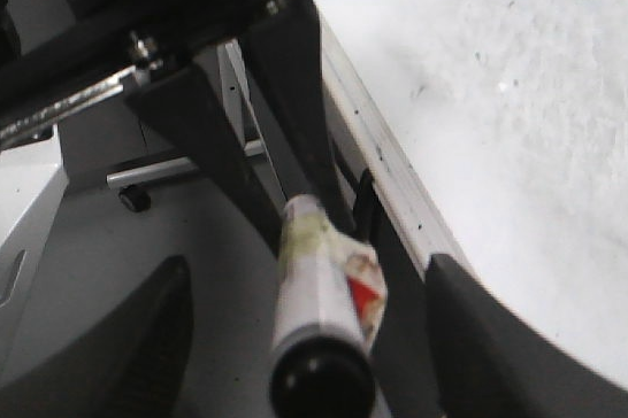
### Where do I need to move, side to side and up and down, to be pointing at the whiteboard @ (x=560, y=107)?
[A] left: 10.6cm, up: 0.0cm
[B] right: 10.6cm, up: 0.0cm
B

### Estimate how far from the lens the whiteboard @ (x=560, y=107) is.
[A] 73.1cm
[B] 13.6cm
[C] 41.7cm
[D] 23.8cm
D

